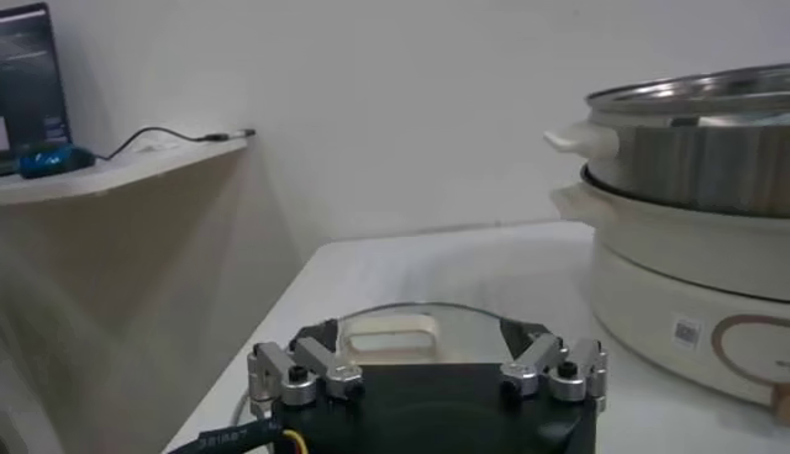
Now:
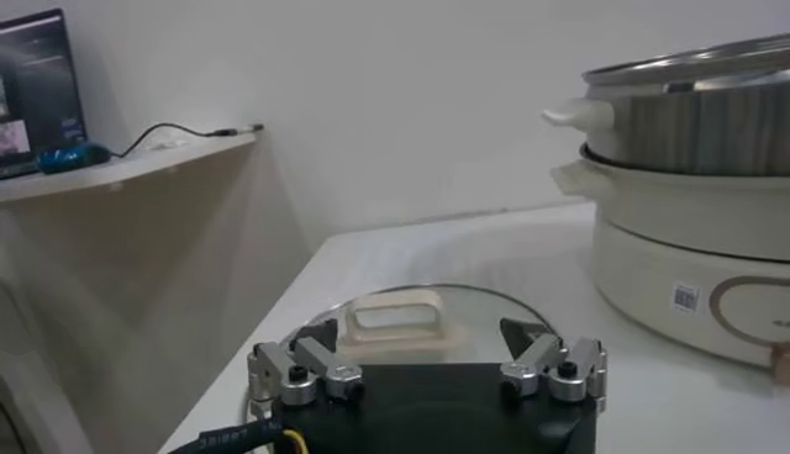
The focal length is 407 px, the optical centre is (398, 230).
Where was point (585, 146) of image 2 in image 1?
[586, 169]
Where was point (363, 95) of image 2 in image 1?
[359, 104]
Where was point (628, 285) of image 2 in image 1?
[627, 314]
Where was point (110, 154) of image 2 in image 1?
[95, 157]
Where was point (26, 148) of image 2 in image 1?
[6, 146]
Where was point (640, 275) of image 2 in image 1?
[639, 305]
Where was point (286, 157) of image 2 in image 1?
[279, 164]
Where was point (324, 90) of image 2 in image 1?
[318, 97]
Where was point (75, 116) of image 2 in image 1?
[59, 115]
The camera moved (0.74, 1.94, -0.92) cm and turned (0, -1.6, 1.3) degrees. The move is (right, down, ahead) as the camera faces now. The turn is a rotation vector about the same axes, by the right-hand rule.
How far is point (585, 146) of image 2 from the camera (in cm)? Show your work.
Match in image 1: (586, 169)
Lens distortion: small
With the camera's turn undone = (586, 169) rotated by (0, 1.6, -1.3) degrees = (599, 164)
Disparity in y = 164 − 146 = 18 px
Pixels from centre = 164 − 230 = -66 px
Depth = (focal length × move down − pixels from centre × move ahead) ÷ disparity = (407 × 1.94 − (-66) × (-0.92)) ÷ 18 = (789.58 − 60.72) ÷ 18 = 728.86 ÷ 18 = 40.5 cm
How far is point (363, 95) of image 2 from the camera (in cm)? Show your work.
Match in image 1: (359, 104)
Lens distortion: small
With the camera's turn undone = (359, 104) rotated by (0, 1.6, -1.3) degrees = (368, 105)
Disparity in y = 105 − 95 = 10 px
Pixels from centre = 105 − 230 = -125 px
Depth = (focal length × move down − pixels from centre × move ahead) ÷ disparity = (407 × 1.94 − (-125) × (-0.92)) ÷ 10 = (789.58 − 115) ÷ 10 = 674.58 ÷ 10 = 67.5 cm
